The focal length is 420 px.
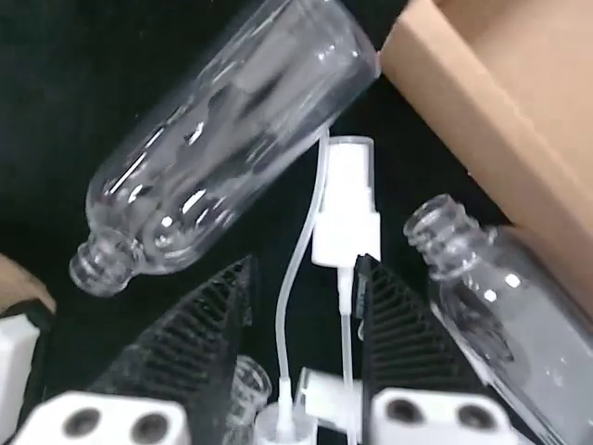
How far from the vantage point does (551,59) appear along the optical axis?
0.456 ft

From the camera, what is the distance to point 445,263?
126 millimetres

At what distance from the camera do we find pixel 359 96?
14.5cm

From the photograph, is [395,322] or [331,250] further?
[331,250]

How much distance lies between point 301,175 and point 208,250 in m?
0.045

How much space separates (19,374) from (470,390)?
0.152m

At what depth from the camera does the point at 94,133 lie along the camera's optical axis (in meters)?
0.154

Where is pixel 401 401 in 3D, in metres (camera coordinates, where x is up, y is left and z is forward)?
(-0.034, -0.021, 0.078)

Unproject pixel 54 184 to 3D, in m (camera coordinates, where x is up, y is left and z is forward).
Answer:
(0.013, 0.088, 0.158)

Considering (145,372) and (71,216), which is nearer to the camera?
(145,372)

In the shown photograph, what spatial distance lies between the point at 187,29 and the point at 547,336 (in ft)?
0.496

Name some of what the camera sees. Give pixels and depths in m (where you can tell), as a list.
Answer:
- clear bottle (233, 139)
- cardboard box (500, 93): 0.088 m

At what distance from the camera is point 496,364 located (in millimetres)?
127

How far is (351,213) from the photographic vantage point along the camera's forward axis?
0.132 meters

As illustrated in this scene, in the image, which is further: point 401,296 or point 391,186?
point 391,186

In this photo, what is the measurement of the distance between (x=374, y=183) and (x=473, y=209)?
0.116 feet

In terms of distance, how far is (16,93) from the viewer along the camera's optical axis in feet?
0.504

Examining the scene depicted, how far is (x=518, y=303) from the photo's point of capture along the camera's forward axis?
12.3cm
